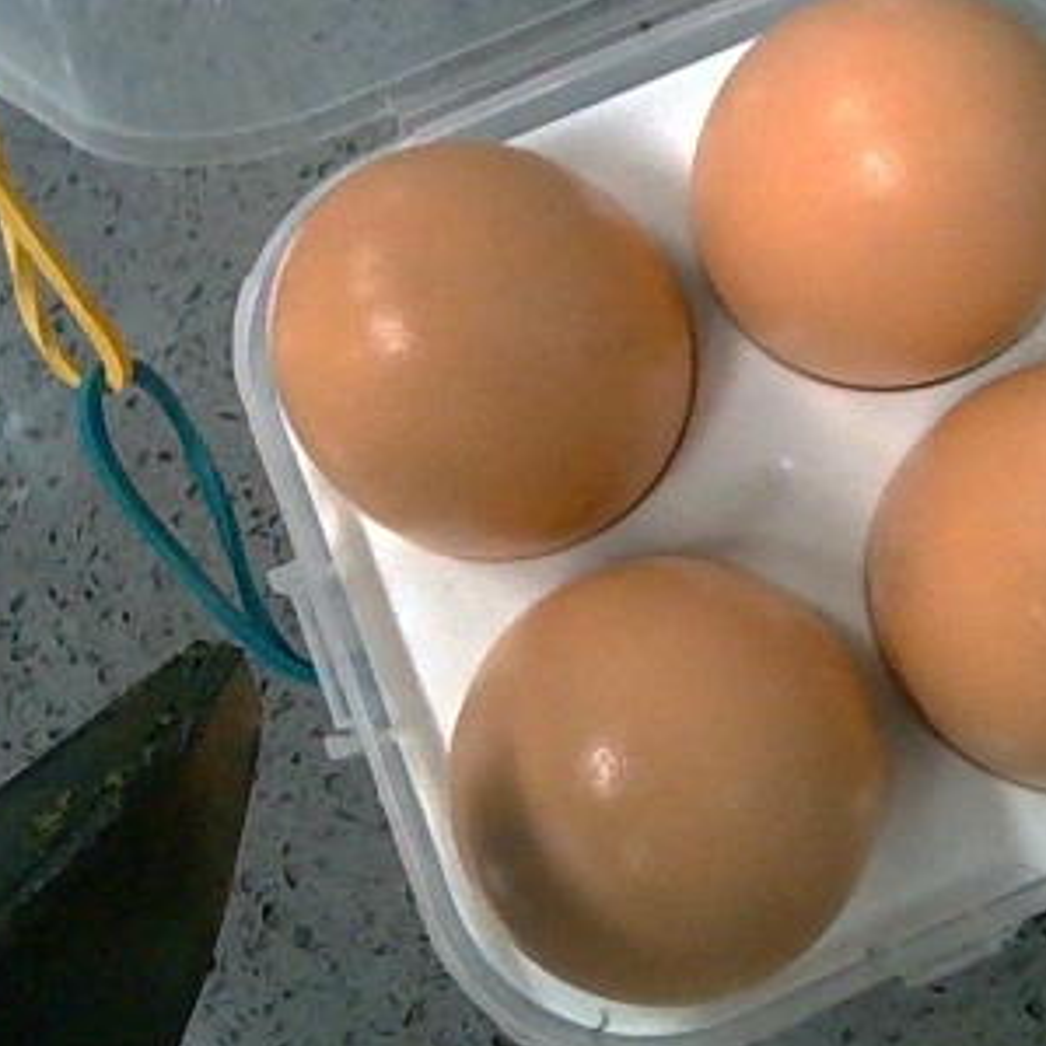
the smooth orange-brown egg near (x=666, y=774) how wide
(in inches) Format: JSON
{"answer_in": 1.6}

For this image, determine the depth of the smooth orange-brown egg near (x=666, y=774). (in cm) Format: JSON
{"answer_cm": 11.8}

